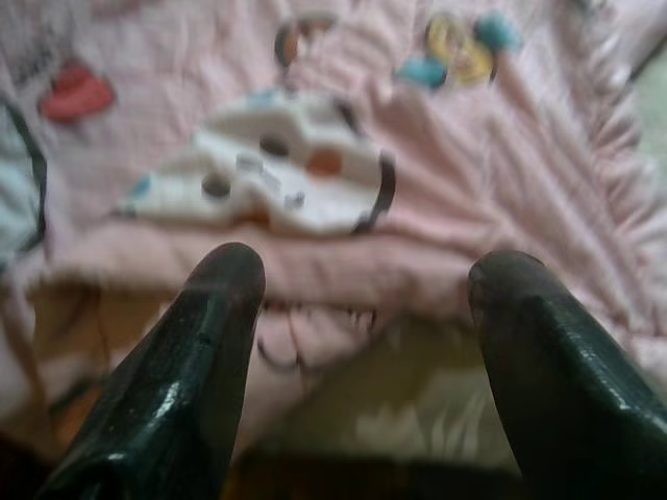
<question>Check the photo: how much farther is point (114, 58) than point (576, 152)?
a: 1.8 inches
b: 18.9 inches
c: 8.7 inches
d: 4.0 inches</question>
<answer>a</answer>
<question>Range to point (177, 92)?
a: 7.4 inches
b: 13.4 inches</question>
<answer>b</answer>
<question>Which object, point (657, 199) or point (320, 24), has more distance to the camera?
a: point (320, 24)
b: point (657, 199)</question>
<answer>a</answer>
